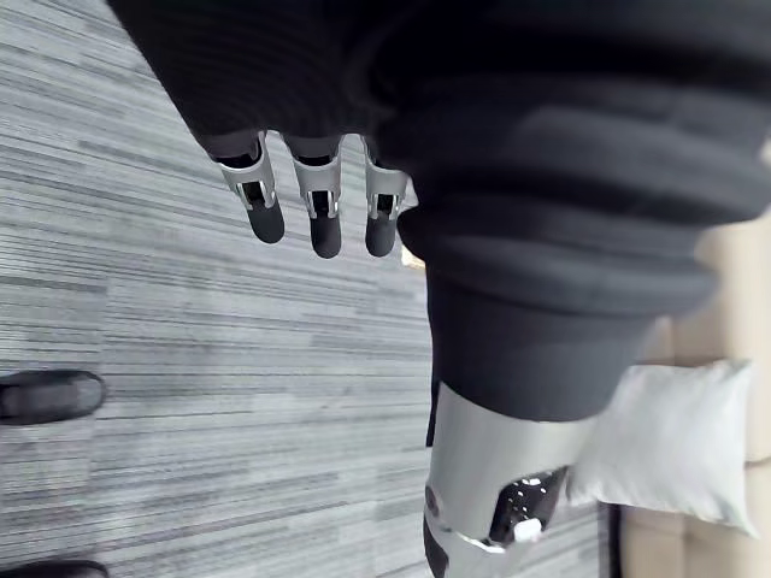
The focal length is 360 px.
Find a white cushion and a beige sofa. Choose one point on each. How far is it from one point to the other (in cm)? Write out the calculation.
White cushion: at (669, 438), depth ~ 93.3 cm
Beige sofa: at (737, 301), depth ~ 98.3 cm
Difference in the image plane ~ 41.6 cm
Depth difference = 98.3 - 93.3 = 5.0 cm
Total distance = sqrt(difference in the image plane**2 + depth difference**2) = sqrt(41.6**2 + 5.0**2) = 41.9 cm
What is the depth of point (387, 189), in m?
0.14
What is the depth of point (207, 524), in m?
0.55
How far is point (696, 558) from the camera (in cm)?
98.3
